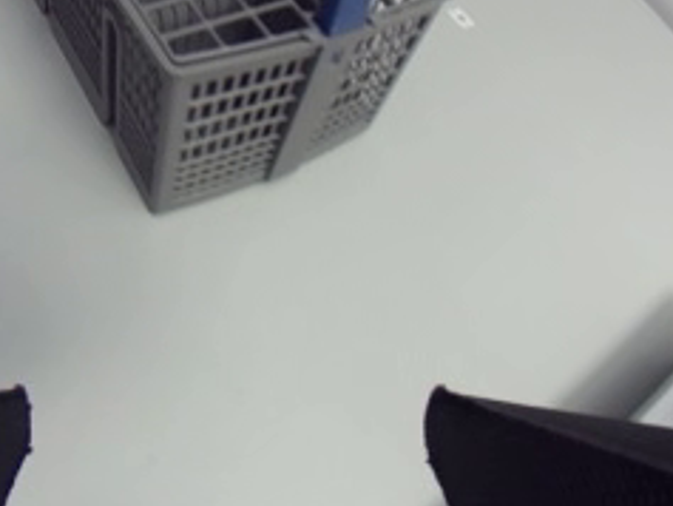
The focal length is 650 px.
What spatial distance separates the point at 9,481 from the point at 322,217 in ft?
0.885

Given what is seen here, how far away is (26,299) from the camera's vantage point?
0.281 metres

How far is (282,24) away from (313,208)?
0.400ft

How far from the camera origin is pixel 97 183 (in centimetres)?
31.8

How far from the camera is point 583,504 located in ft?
0.218

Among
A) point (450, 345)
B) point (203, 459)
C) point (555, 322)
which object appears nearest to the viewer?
point (203, 459)

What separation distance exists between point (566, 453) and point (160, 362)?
0.804 feet

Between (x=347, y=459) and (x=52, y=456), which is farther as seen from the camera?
(x=347, y=459)

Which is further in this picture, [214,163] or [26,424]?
[214,163]

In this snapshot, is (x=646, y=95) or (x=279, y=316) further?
(x=646, y=95)

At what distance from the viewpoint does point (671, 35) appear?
22.22 inches

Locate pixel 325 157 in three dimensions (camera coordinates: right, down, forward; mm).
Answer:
(-6, -54, 367)

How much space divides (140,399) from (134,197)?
10.6cm

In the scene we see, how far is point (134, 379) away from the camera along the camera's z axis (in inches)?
11.10

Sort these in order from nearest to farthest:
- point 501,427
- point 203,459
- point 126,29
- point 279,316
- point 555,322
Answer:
point 501,427, point 126,29, point 203,459, point 279,316, point 555,322

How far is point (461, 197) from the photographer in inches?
15.12

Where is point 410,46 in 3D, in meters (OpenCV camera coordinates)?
(0.039, -0.102, 0.309)

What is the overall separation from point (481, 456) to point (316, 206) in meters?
0.269

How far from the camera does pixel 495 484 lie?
0.085 meters

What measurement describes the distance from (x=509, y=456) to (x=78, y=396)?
0.237 metres

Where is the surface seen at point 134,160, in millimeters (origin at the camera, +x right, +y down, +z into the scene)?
(-99, -46, 306)

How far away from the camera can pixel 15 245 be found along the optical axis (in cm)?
29.0

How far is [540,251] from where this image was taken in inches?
15.18
